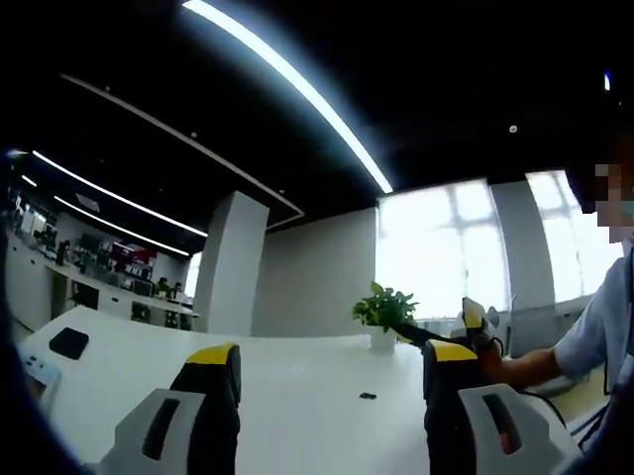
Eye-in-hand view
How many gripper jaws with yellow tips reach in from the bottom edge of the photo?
Two jaws.

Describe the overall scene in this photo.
This is a wide-angle view of an office-like room with a dark ceiling, long strip lights and bright windows. A broad white surface fills the foreground, with a few objects on it and the gripper's jaws reaching in from the bottom. A person in a light-coloured shirt is at the right edge, and more desks can be seen in the background on the left.

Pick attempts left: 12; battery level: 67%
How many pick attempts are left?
12 pick attempts.

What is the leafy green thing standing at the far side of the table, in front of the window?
It is a potted plant in a white pot.

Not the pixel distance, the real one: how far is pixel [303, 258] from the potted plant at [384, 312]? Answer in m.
Roughly 2.52 metres

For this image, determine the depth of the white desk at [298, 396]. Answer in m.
Roughly 0.33 metres

